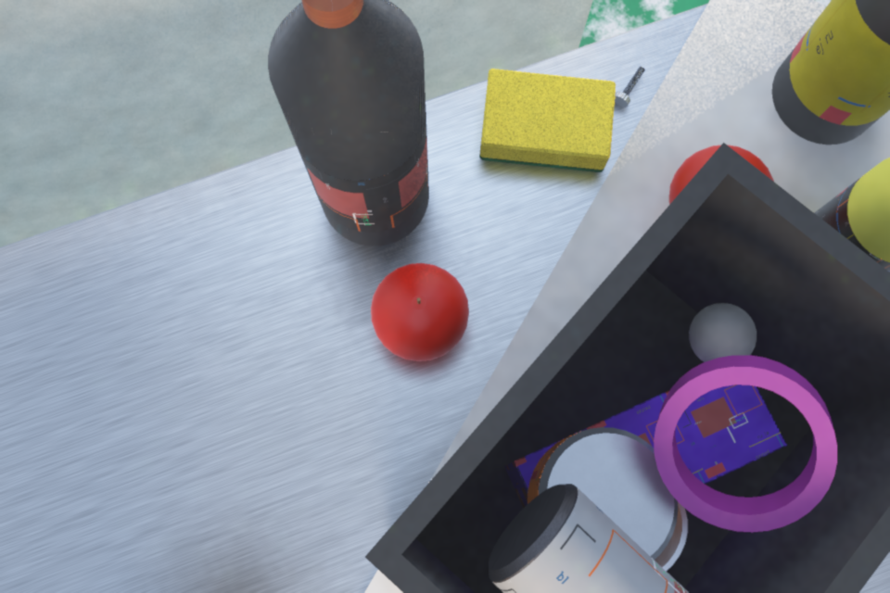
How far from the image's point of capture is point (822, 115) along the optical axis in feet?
2.322

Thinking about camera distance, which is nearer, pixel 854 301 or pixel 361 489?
pixel 854 301

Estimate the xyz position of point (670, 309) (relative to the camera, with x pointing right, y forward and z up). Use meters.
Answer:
(0.177, 0.716, -0.011)

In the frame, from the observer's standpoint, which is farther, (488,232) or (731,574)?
(488,232)

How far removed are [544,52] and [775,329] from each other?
804 millimetres

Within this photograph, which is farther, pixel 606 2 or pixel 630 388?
pixel 606 2

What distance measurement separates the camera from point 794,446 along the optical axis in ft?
2.277

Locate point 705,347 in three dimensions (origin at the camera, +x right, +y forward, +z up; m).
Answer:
(0.169, 0.593, -0.033)

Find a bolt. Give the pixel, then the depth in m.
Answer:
[624, 95], 0.746 m

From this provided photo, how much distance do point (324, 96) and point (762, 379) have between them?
0.280 metres

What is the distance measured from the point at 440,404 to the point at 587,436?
0.617ft

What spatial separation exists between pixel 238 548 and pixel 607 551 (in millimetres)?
331

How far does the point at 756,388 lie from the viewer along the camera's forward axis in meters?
0.608

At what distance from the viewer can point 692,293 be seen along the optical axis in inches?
27.19

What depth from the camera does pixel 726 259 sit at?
602mm

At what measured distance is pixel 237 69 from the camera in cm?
107.5

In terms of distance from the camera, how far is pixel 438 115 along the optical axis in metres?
0.757

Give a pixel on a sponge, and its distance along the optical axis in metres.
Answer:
[548, 120], 0.720 metres

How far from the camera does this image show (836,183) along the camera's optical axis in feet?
2.436
